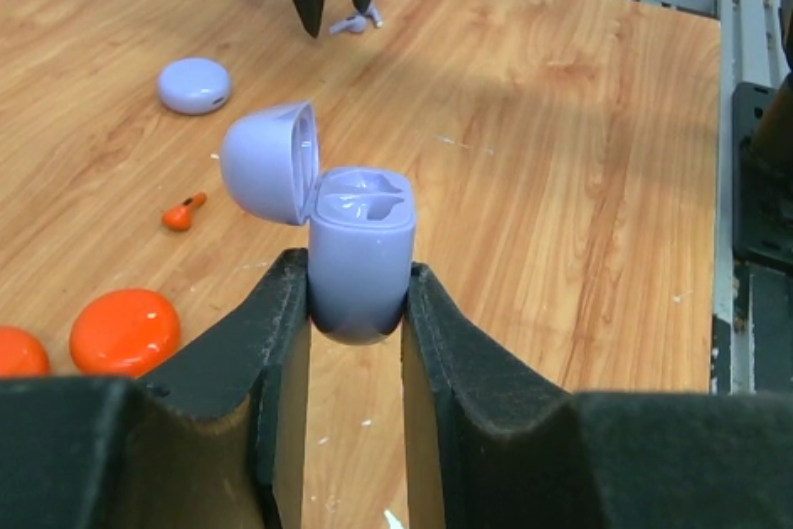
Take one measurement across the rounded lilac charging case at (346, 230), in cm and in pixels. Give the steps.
Physical span ≈ 4.7 cm
Edges: (269, 110), (401, 314)
Span in the image = √((401 − 269)² + (314 − 110)²) = 243 px
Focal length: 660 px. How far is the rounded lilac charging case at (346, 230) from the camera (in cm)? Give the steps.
Depth = focal length × physical span / span in the image = 660 × 4.7 / 243 = 12.8 cm
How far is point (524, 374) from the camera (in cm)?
8.3
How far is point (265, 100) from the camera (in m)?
0.47
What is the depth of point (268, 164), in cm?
12.2
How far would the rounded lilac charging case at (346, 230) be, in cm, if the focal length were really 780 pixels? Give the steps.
Depth = focal length × physical span / span in the image = 780 × 4.7 / 243 = 15.1 cm
